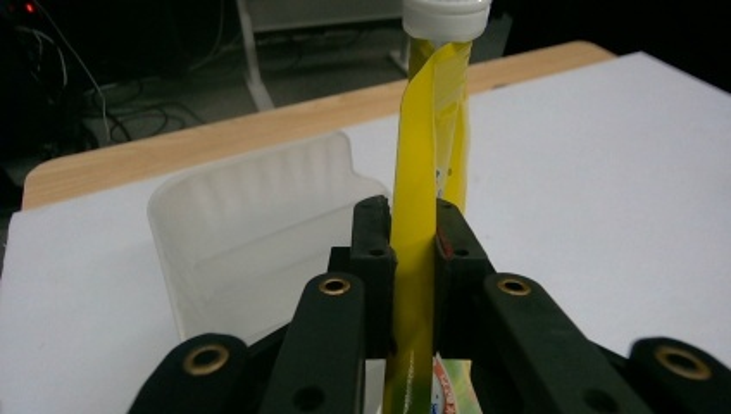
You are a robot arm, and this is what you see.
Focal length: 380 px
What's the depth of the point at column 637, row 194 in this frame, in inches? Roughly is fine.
14 inches
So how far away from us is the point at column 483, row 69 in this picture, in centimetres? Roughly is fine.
53 centimetres
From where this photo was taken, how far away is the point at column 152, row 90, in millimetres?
1548 millimetres
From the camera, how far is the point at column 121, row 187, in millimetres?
327 millimetres
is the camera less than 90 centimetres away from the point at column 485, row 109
yep
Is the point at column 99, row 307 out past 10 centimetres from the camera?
yep
